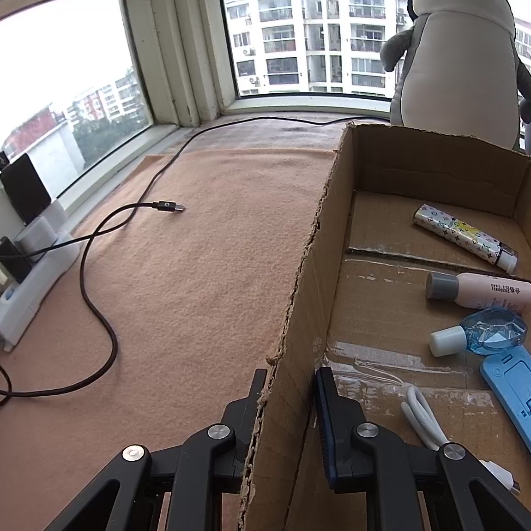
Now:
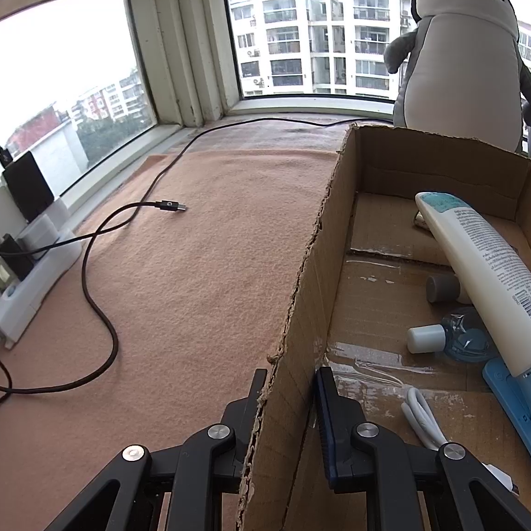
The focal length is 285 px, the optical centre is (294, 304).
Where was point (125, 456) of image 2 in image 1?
on the gripper
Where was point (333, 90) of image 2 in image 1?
[329, 88]
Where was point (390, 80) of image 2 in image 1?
[387, 77]
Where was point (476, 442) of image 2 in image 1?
[476, 440]
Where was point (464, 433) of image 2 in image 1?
[465, 431]
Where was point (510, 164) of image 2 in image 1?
[509, 161]
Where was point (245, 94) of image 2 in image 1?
[241, 93]
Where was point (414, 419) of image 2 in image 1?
[414, 419]
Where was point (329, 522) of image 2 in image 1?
[331, 521]
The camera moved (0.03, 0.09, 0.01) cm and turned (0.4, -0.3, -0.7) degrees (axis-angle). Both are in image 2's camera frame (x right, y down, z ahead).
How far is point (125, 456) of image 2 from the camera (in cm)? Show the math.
In image 1: it moves with the camera, so can't triangulate
Estimated depth ≈ 6.2 cm
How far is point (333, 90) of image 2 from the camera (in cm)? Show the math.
In image 1: (329, 88)
Lens distortion: too large to triangulate
Estimated depth ≈ 38.2 cm
